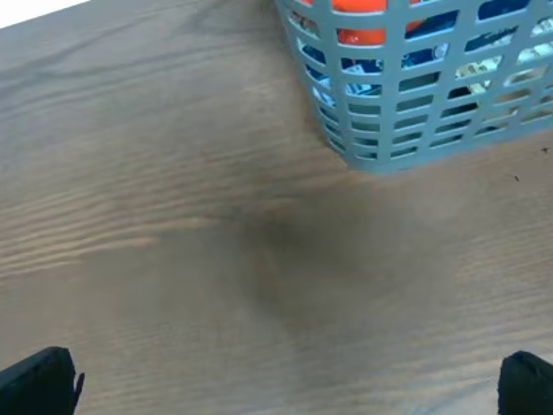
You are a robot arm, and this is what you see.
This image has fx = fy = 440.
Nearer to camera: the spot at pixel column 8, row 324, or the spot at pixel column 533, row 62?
The spot at pixel column 533, row 62

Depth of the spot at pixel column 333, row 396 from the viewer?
Around 320 mm

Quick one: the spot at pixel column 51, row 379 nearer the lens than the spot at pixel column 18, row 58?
Yes

